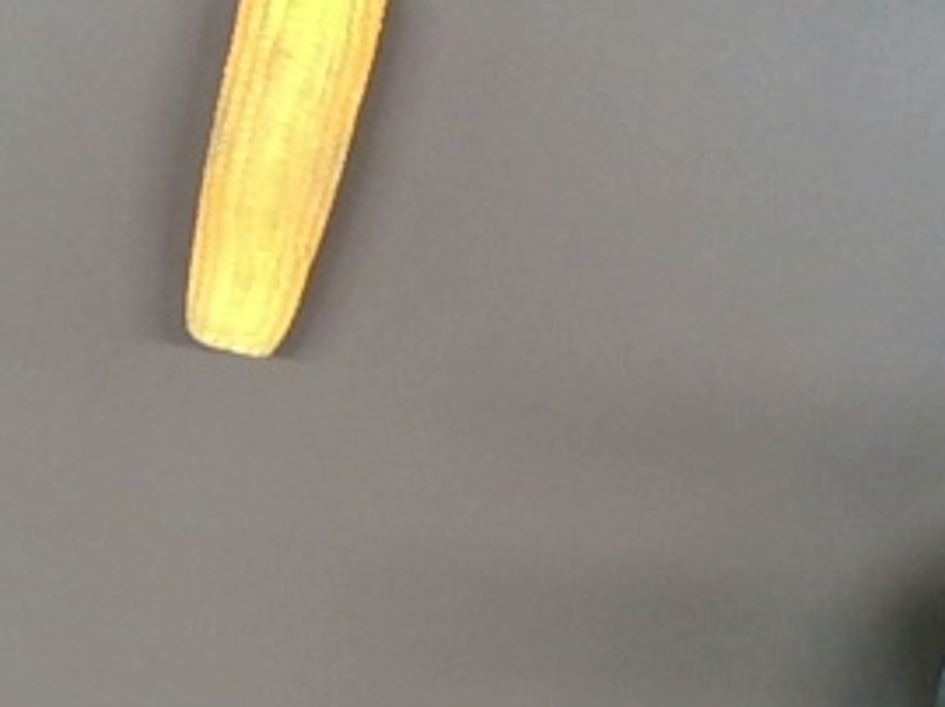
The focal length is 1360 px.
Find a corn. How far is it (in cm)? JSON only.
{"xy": [309, 19], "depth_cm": 47.0}
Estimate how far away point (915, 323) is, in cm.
53.7
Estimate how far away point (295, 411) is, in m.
0.544
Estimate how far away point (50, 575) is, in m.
0.558
